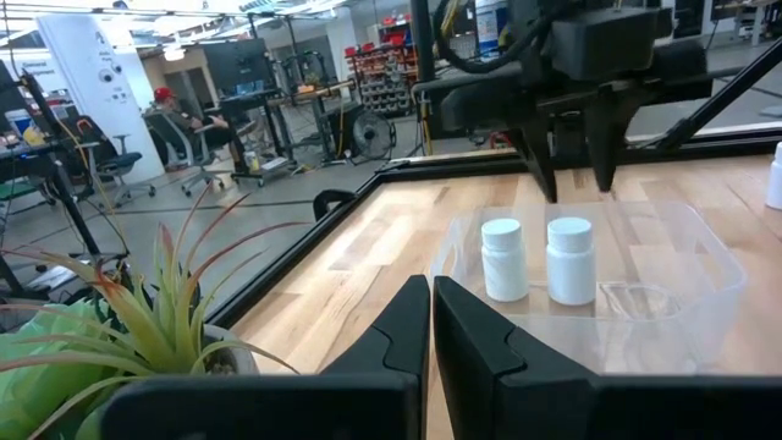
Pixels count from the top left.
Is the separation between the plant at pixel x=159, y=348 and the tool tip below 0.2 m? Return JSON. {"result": true}
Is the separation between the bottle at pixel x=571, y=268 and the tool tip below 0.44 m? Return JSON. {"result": true}
